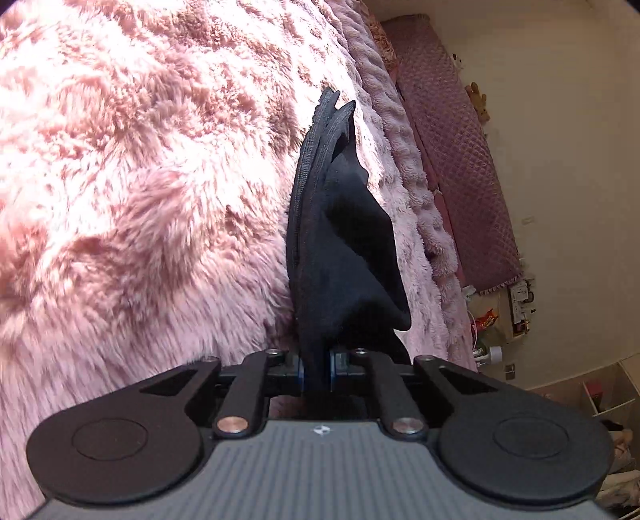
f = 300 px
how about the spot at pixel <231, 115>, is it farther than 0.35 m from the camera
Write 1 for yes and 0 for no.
0
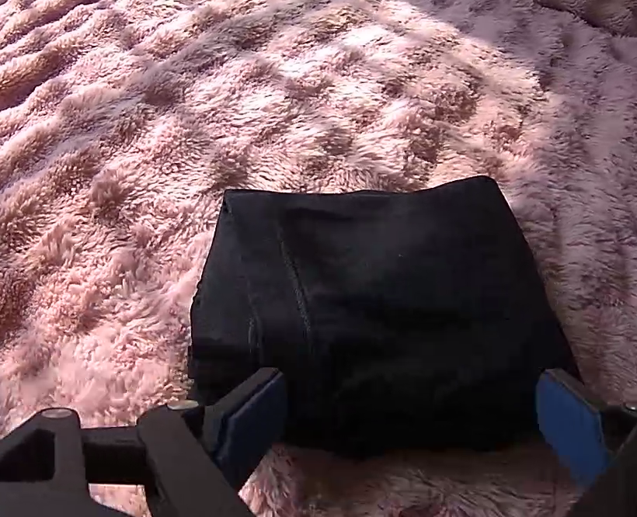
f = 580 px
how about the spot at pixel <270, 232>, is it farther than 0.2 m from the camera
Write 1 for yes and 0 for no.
1
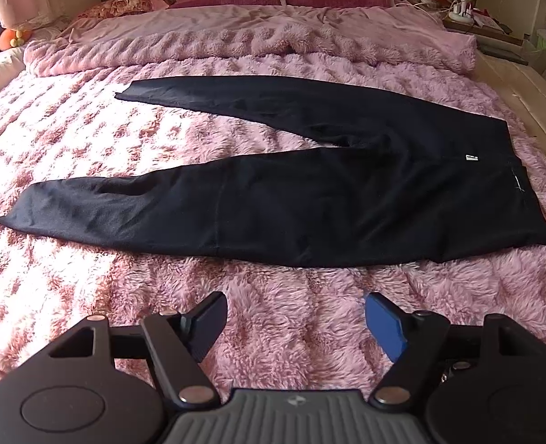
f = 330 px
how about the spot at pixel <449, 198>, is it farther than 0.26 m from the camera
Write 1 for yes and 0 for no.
1
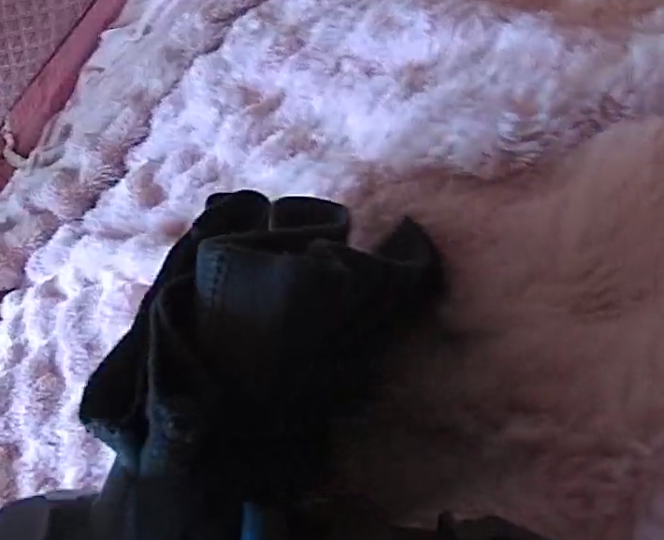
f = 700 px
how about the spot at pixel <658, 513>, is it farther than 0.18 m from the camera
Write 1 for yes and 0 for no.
0
